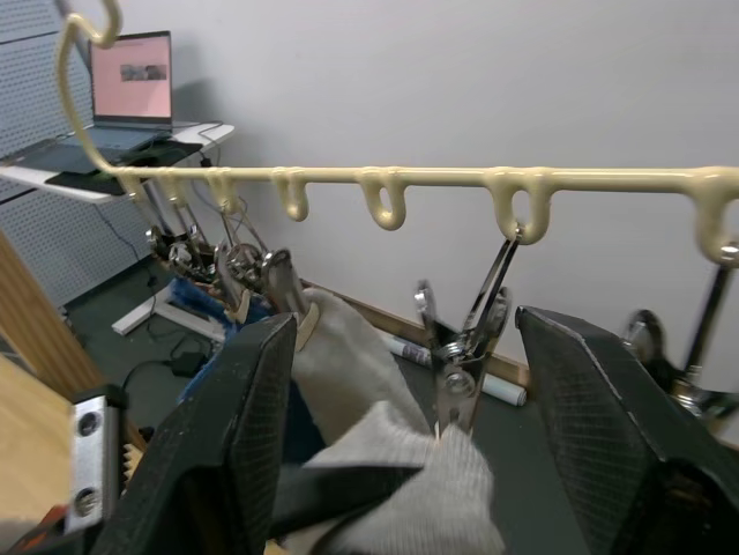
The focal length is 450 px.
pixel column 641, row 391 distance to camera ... 0.067 meters
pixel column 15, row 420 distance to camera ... 0.427 meters
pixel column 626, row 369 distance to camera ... 0.071 meters
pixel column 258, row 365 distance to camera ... 0.076 meters
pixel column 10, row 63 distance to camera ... 1.278 meters
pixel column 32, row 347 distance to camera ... 0.472 meters
